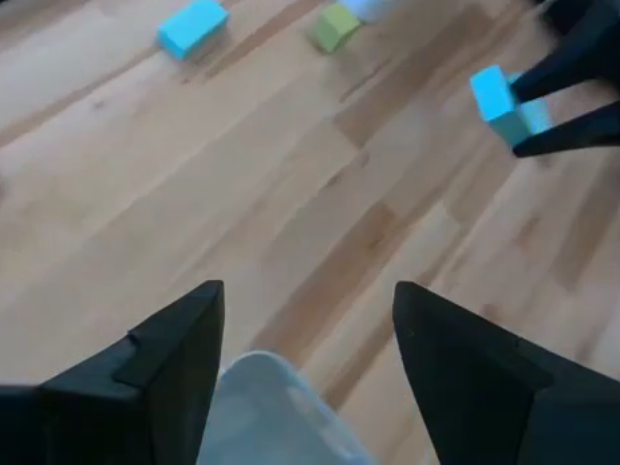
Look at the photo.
From the camera's angle, does the small yellow-green cube at (338,23) head right if it's pushed away from the teal block at (192,24)? Answer: yes
Turned upside down by a half turn, would the image show the teal block at (192,24) in its left half? Answer: no
